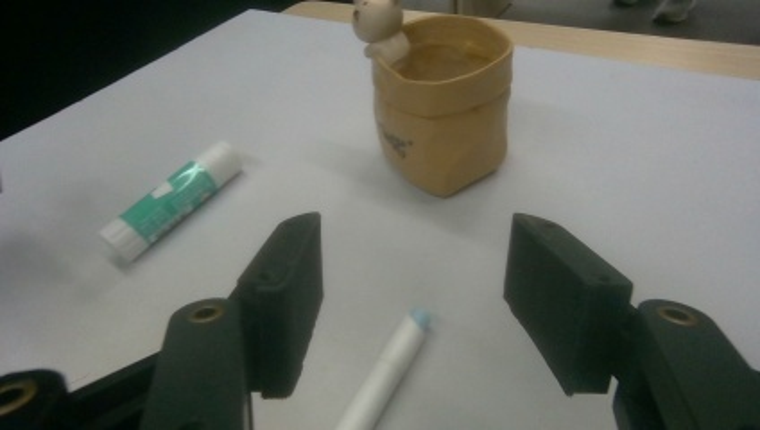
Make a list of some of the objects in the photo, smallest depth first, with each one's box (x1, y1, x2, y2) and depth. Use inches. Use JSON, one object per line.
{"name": "white marker", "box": [337, 308, 430, 430], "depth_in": 6.1}
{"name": "brown pot", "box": [373, 16, 513, 197], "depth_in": 7.5}
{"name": "green glue stick", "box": [100, 142, 242, 262], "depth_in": 9.5}

